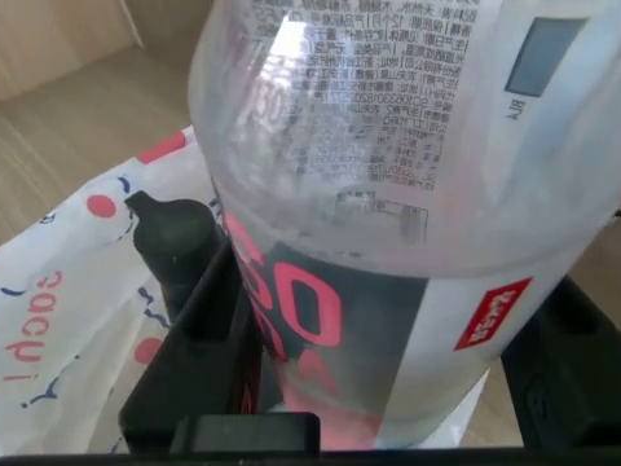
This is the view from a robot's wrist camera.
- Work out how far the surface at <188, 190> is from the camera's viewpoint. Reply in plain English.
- Seen from the camera, the surface at <188, 190> lies at a depth of 218 millimetres.
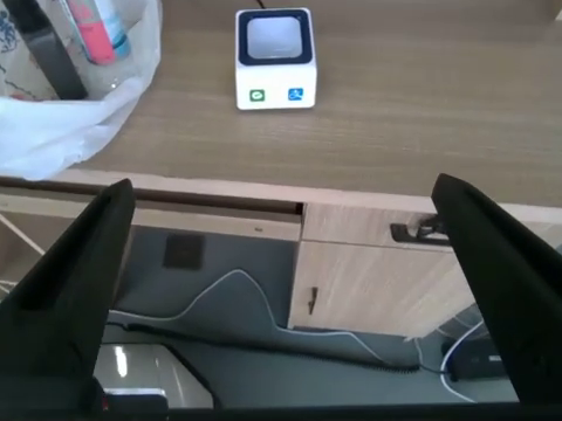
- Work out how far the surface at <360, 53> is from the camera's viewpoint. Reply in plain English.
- Seen from the camera, the surface at <360, 53> lies at a depth of 560 millimetres.
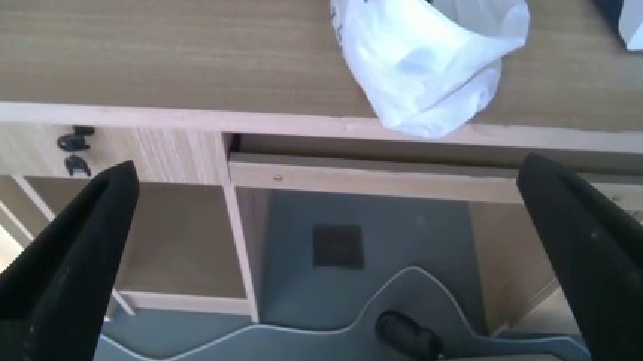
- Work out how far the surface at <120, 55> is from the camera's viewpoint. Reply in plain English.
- Seen from the camera, the surface at <120, 55> lies at a depth of 476 millimetres.
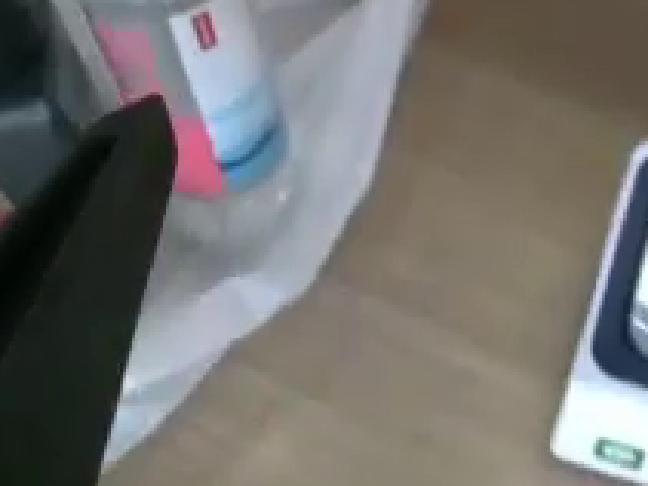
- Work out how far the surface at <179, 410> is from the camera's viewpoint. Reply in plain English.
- Seen from the camera, the surface at <179, 410> lies at a depth of 412 millimetres.
